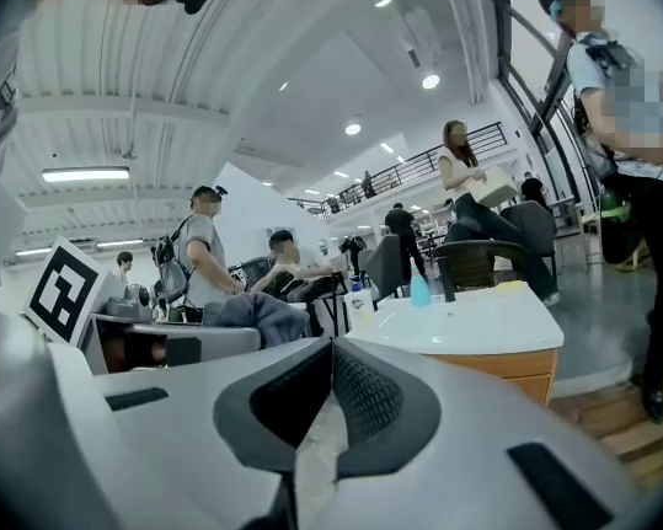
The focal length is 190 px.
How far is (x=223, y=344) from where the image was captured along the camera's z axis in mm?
126

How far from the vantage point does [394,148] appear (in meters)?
5.280

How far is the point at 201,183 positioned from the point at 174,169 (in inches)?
19.48

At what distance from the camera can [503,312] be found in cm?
42.5

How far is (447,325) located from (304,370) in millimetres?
573

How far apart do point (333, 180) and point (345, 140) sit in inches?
61.72

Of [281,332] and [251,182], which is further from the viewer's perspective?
[251,182]

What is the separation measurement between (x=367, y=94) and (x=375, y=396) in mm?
5784

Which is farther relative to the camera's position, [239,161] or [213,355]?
[239,161]

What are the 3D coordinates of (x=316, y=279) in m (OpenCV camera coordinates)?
(-0.135, 0.136, 1.694)

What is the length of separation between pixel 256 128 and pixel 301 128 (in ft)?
4.299

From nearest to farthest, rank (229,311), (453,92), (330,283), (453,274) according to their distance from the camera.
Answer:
(229,311) < (453,274) < (330,283) < (453,92)

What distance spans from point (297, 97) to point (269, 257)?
3.986 m

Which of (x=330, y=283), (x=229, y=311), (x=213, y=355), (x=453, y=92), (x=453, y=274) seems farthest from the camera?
(x=453, y=92)

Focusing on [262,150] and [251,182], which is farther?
[262,150]

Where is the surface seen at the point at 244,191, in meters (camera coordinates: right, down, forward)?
(-2.067, -1.709, 3.947)

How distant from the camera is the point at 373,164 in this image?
19.365 ft

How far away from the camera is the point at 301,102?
366.4 cm

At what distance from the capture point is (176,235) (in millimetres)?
972

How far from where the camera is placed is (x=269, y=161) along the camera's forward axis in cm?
532.5

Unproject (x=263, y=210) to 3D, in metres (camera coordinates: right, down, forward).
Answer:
(-1.646, -1.294, 4.241)

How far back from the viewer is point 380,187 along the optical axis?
5975 millimetres

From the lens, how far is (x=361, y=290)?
62.5 cm
